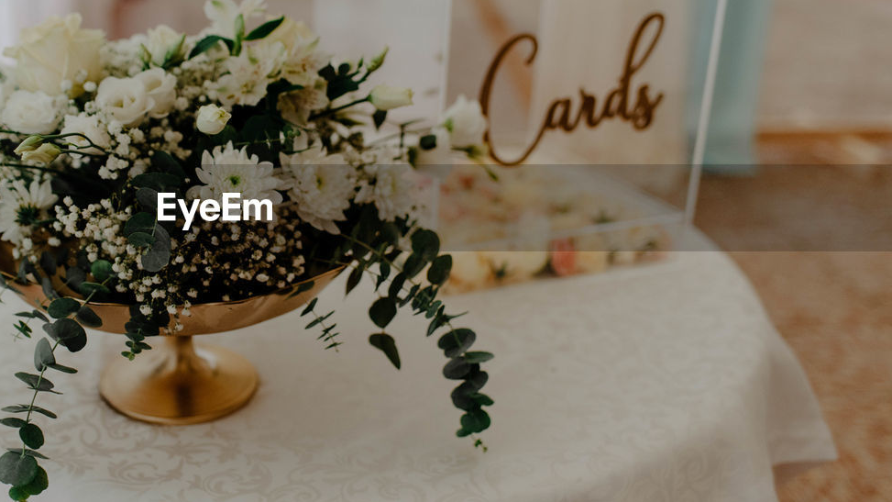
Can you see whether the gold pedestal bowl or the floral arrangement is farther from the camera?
My answer is the gold pedestal bowl.

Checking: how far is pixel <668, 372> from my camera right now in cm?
I'd say 122.2 cm.

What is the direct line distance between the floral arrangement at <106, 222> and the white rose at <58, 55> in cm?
roughly 13.7 cm

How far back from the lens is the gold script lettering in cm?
Maybe 139.2 cm.

